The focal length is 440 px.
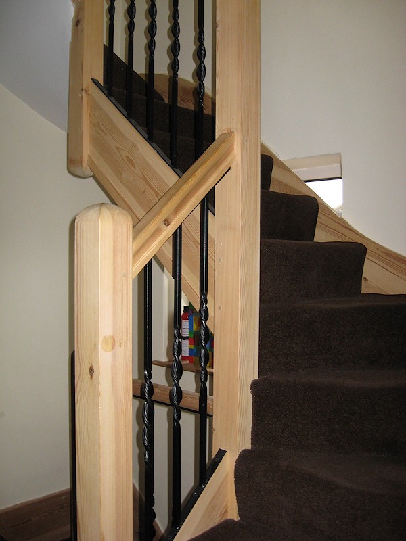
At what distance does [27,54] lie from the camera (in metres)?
2.10

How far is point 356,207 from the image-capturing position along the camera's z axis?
214cm

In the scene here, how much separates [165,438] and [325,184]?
5.63ft

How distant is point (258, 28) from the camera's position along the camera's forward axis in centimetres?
131

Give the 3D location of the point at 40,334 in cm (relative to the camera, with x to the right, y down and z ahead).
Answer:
(-94, 37, 254)

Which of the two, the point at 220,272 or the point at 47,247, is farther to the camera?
the point at 47,247

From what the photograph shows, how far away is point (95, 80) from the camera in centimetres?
176

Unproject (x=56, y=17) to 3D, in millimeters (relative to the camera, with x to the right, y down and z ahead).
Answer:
(-614, -1060, 1853)

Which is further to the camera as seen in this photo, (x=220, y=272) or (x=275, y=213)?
(x=275, y=213)

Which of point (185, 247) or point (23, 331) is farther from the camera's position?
point (23, 331)

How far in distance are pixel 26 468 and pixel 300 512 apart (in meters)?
1.93

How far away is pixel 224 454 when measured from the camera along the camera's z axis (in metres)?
1.18

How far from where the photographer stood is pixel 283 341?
1.37 meters

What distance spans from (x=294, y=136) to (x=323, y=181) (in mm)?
295

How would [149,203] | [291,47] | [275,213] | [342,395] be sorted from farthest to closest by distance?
[291,47] > [275,213] > [149,203] > [342,395]

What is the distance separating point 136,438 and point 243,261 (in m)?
1.92

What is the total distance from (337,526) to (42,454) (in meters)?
2.01

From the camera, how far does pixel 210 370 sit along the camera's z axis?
2.20 meters

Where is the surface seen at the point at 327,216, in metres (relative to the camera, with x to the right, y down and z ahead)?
(0.61, -0.27, 2.17)

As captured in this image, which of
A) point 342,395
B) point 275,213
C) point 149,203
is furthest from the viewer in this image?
point 275,213

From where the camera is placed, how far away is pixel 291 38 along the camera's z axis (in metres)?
2.39

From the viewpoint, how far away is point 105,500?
750 millimetres

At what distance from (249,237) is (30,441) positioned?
1.97 meters
